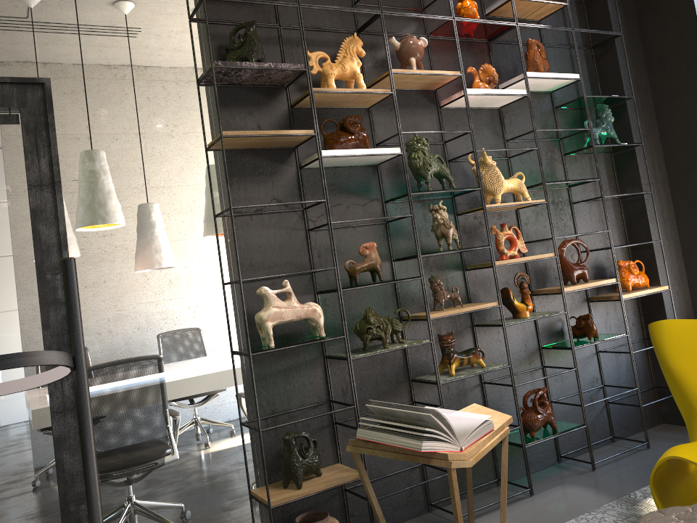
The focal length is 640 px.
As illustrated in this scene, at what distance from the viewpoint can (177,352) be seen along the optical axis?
3102 millimetres

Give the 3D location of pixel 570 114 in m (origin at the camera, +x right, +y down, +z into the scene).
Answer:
(1.56, -1.03, 4.44)

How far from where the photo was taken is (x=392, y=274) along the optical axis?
3.63 metres

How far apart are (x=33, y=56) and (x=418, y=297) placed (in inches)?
91.0

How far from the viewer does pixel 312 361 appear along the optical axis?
335 cm

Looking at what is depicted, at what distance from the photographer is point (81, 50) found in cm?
301

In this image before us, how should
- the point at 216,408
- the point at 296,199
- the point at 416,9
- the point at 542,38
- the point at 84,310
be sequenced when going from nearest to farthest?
1. the point at 84,310
2. the point at 216,408
3. the point at 296,199
4. the point at 416,9
5. the point at 542,38

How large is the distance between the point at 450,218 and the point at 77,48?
7.28 ft

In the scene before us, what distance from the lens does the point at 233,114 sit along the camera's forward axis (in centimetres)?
327

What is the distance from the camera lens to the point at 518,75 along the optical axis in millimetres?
4240

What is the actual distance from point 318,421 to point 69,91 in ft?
6.59

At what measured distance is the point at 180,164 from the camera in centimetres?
318

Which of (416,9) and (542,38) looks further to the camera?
(542,38)

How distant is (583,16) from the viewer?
4.61 meters

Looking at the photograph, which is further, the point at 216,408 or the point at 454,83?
the point at 454,83

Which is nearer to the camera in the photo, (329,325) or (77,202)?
(77,202)

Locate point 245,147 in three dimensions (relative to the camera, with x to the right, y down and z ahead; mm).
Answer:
(-527, -582, 3257)

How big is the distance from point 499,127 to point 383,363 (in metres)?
1.72

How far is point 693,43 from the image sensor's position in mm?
4274

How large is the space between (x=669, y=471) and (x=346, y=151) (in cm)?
209

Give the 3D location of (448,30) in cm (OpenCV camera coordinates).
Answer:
(62, -143, 388)

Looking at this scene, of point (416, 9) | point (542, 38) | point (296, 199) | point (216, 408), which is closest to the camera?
point (216, 408)

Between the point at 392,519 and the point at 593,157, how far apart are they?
2.78 m
